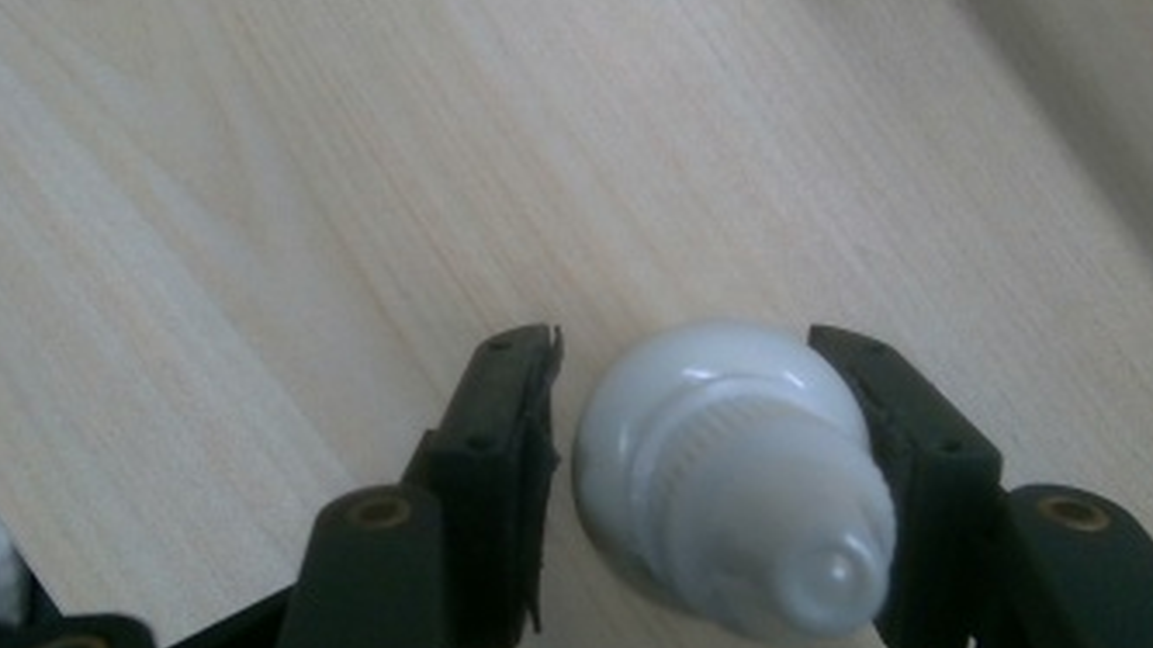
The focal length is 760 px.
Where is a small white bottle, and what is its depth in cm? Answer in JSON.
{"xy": [728, 479], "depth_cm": 6.8}
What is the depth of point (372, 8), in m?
0.124
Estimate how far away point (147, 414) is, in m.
0.124
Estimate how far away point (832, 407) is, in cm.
8.3
